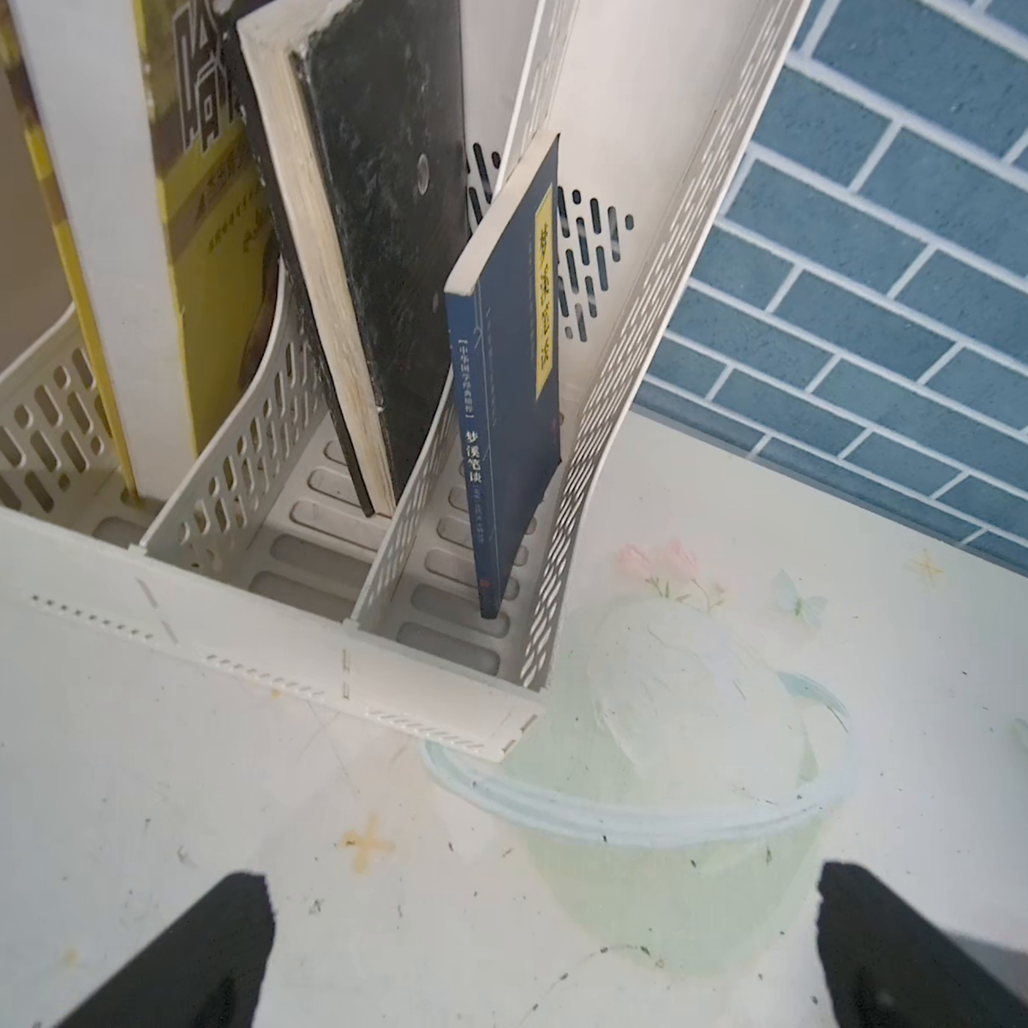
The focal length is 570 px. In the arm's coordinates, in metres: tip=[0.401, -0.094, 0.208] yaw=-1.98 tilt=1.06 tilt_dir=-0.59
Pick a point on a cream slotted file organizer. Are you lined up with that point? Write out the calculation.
Cream slotted file organizer: at (220, 605)
Where the gripper would land if it went straight down: (400, 914)
Gap right in the image: about -0.089 m
Gap up in the image: about 0.094 m
Image right, in the arm's axes = (cos(yaw), sin(yaw)) = (cos(-1.98), sin(-1.98)) = (-0.398, -0.917)
Image up, in the arm's axes = (-sin(yaw), cos(yaw)) = (0.917, -0.398)
Move = gap right * image right + gap up * image up = -0.089 * (-0.398, -0.917) + 0.094 * (0.917, -0.398) = (0.122, 0.044) m
Target = tip + move = (0.401, -0.094) + (0.122, 0.044) = (0.523, -0.050) m
Distance to move = sqrt(0.122^2 + 0.044^2) = 0.130 m
Lined up (within 0.02 m)? 0.130 >= 0.02, so no
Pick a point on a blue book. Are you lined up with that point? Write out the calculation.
Blue book: at (500, 283)
Where the gripper would land if it went straight down: (400, 914)
Gap right in the image: about -0.007 m, ignoring height (the point only appears right of the landing spot because of the viewpoint)
Gap up in the image: about 0.182 m
Image right, in the arm's axes = (cos(yaw), sin(yaw)) = (cos(-1.98), sin(-1.98)) = (-0.398, -0.917)
Image up, in the arm's axes = (-sin(yaw), cos(yaw)) = (0.917, -0.398)
Move = gap right * image right + gap up * image up = -0.007 * (-0.398, -0.917) + 0.182 * (0.917, -0.398) = (0.170, -0.066) m
Target = tip + move = (0.401, -0.094) + (0.170, -0.066) = (0.571, -0.160) m
Distance to move = sqrt(0.170^2 + (-0.066)^2) = 0.182 m
Lined up (within 0.02 m)? 0.182 >= 0.02, so no
